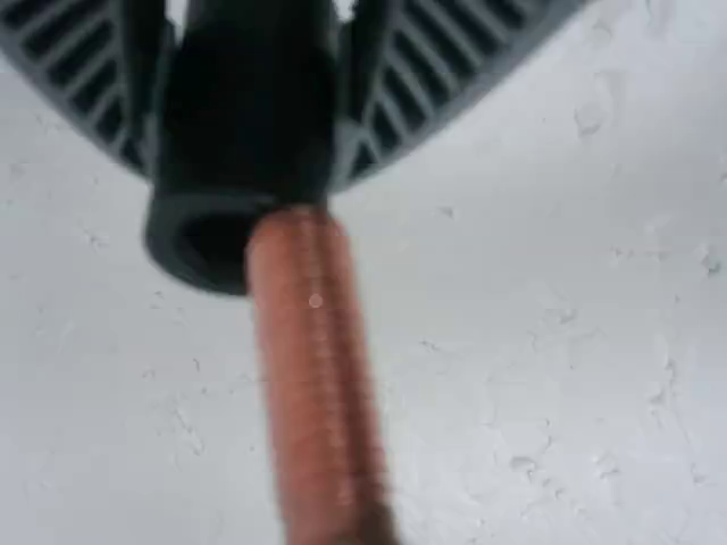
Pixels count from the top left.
depth from camera for the point at [160, 112]
Answer:
about 8.2 cm
